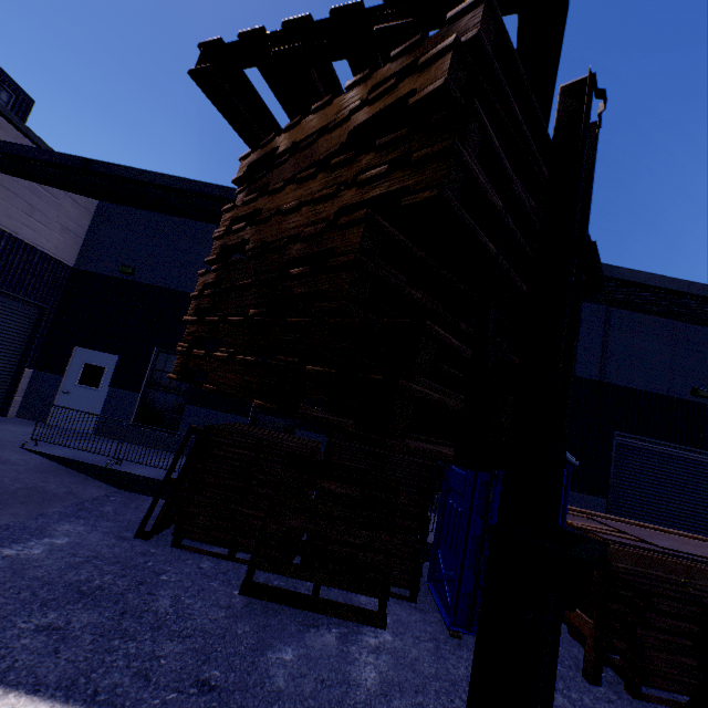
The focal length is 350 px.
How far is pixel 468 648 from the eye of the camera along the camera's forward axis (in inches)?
182

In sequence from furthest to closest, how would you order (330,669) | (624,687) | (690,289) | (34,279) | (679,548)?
1. (34,279)
2. (690,289)
3. (679,548)
4. (624,687)
5. (330,669)

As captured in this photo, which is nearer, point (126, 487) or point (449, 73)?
point (449, 73)

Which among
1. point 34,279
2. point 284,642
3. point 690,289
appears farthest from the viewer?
point 34,279

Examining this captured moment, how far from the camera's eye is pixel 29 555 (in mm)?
4492

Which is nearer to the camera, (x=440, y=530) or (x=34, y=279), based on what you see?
(x=440, y=530)

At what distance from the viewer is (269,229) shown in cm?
203

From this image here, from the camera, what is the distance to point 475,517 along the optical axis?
517 cm

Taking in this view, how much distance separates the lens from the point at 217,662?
344cm

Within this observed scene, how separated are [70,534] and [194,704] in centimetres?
371

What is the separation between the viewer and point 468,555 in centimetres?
503

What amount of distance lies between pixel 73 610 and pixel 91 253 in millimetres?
11687

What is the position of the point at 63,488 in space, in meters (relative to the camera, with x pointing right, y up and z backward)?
(-5.58, -2.58, -6.80)

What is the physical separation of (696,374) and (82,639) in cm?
1570

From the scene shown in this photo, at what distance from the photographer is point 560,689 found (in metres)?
4.20

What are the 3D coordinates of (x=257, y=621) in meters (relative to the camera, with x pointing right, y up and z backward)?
(-1.15, -3.17, -4.21)

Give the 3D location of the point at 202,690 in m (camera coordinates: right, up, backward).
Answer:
(-1.31, -2.93, -3.08)

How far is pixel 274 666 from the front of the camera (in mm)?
3551

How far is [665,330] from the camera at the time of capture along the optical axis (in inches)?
452

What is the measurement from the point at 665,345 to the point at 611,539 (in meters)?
9.77

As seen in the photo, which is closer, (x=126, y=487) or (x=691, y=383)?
(x=126, y=487)

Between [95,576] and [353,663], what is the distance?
3280 millimetres

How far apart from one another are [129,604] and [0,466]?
16.4 feet
